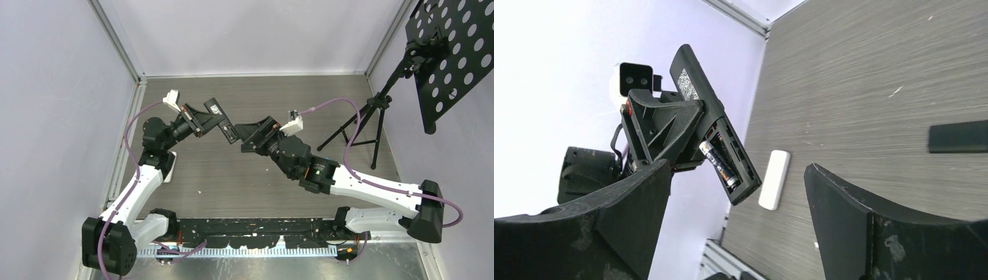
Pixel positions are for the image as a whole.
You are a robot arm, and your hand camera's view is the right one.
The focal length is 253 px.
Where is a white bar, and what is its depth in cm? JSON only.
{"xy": [775, 179], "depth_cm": 56.9}
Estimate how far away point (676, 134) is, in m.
0.239
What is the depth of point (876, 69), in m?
0.450
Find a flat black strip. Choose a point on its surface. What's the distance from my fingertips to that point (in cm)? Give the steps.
Where the fingertips would meet: pixel (737, 169), depth ≈ 14.9 cm
Flat black strip: pixel (958, 136), depth ≈ 31.3 cm
Ahead = object depth − fingertip depth = 31.3 − 14.9 = 16.4 cm
Right of the fingertips ≈ 27.5 cm
Down from the fingertips ≈ -2.3 cm
Total distance = √(ahead² + right² + down²) = √(16.4² + 27.5² + (-2.3)²) = 32.1 cm
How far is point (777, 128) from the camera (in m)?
0.648
